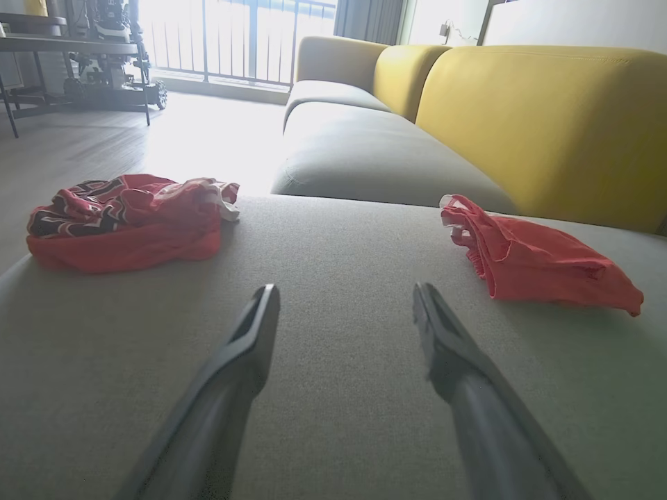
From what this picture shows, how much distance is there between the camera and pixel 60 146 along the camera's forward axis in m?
1.619

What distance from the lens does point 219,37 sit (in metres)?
3.180

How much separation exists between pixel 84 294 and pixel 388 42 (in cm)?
356.4

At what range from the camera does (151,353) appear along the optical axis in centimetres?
24.8

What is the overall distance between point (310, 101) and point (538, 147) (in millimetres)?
1084

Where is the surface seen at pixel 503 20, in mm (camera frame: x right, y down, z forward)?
(753, -1023, 1440)

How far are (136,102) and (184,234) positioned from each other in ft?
8.434

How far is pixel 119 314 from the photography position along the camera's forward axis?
275mm

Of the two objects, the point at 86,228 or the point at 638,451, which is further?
the point at 86,228

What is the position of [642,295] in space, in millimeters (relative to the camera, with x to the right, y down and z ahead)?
(288, 43, 304)

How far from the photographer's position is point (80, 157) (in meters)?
1.536

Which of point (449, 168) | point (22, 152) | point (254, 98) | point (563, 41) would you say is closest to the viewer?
point (449, 168)

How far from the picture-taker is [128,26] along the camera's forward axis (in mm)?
2180

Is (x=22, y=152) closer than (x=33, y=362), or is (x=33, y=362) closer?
(x=33, y=362)

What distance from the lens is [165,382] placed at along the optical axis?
23.0cm

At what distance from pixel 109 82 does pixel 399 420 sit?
2958mm

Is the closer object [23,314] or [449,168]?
[23,314]

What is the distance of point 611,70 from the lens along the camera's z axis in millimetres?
594

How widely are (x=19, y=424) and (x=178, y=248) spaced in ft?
0.572

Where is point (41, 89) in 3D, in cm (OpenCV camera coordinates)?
(-193.3, -106.3, 218.0)

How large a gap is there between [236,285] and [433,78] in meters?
1.402

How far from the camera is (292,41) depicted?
10.685 feet

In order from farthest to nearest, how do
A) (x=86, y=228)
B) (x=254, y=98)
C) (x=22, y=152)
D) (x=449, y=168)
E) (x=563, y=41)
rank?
1. (x=254, y=98)
2. (x=22, y=152)
3. (x=563, y=41)
4. (x=449, y=168)
5. (x=86, y=228)
